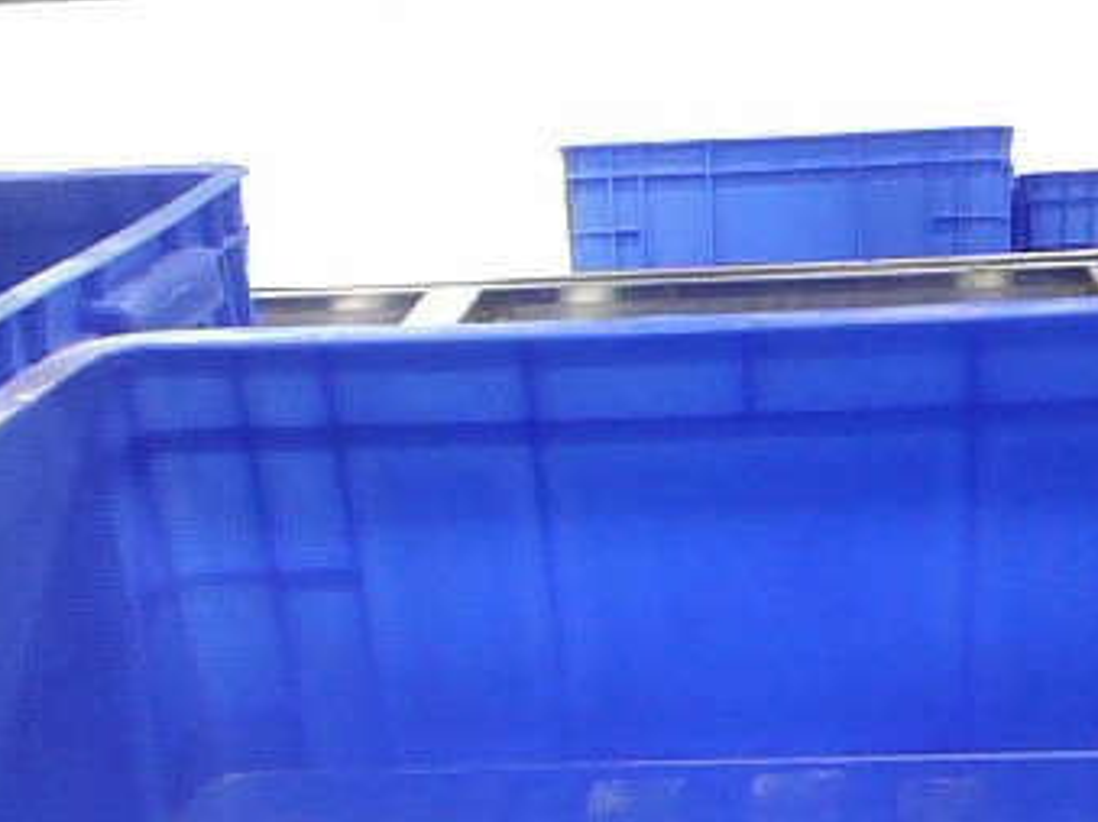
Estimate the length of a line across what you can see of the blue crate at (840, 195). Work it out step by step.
Physical size ≈ 40.3 cm
Edge pixels: (566, 209), (1010, 190)
Apparent size = sqrt((1010 - 566)^2 + (209 - 190)^2) = 444 px
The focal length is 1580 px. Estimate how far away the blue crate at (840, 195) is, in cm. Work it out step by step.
Distance = focal length * physical size / apparent size = 1580 * 40.3 / 444 = 143.4 cm
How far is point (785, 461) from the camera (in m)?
0.499
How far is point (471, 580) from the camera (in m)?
0.522
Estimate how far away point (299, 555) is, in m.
0.522
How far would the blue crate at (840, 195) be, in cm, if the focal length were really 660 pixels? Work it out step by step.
Distance = focal length * physical size / apparent size = 660 * 40.3 / 444 = 59.9 cm
